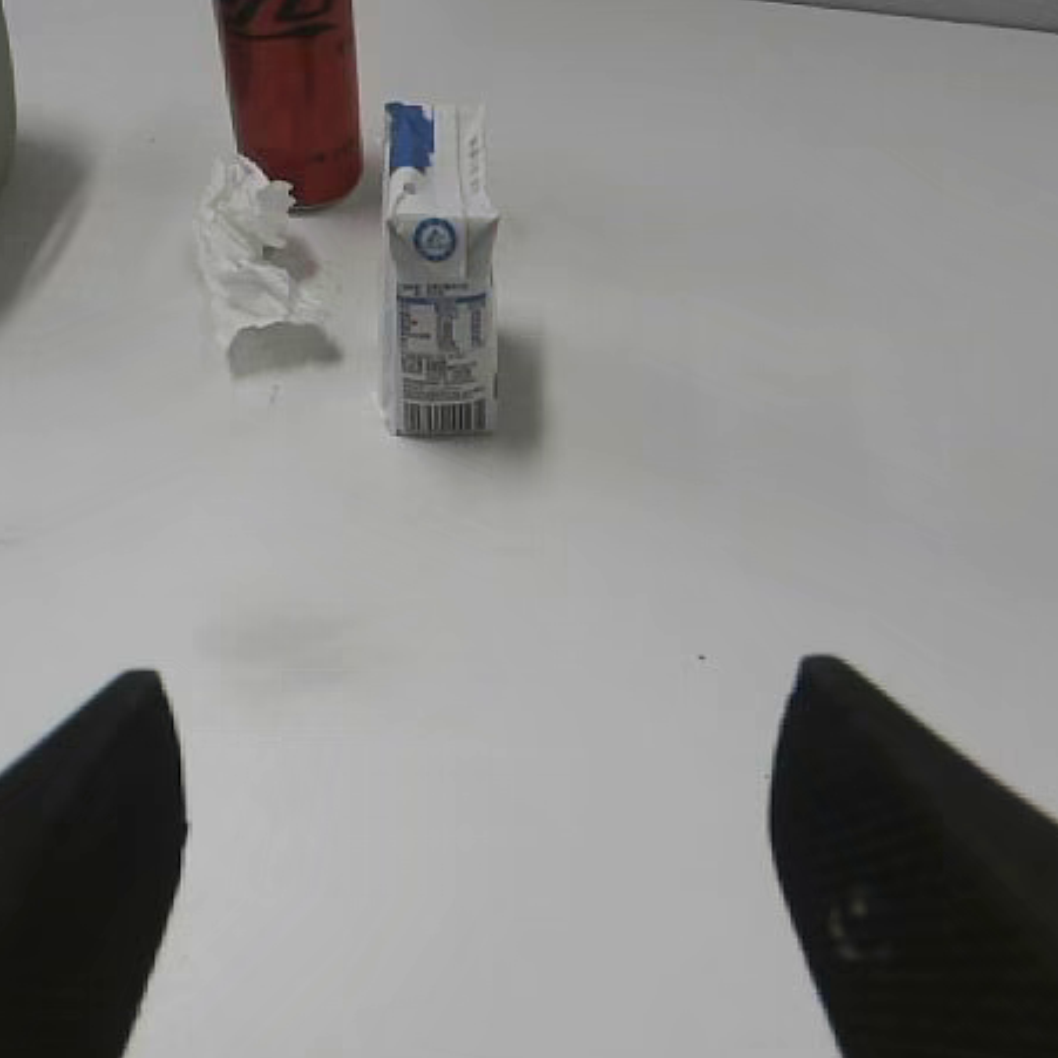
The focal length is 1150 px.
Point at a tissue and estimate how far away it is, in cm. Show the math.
Position in the image: (254, 292)
Edge pixels: (198, 259), (287, 238)
Size in the image = sqrt((287 - 198)^2 + (259 - 238)^2) = 91 px
Actual size ≈ 3.8 cm
Depth = focal length * actual size / size in the image = 1150 * 3.8 / 91 = 48.0 cm
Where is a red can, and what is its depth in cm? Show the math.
Position in the image: (287, 45)
Edge pixels: (229, 105), (358, 96)
Size in the image = sqrt((358 - 229)^2 + (105 - 96)^2) = 129 px
Actual size ≈ 5.5 cm
Depth = focal length * actual size / size in the image = 1150 * 5.5 / 129 = 49.0 cm
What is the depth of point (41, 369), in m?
0.456
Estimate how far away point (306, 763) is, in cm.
36.1
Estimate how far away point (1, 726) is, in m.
0.364
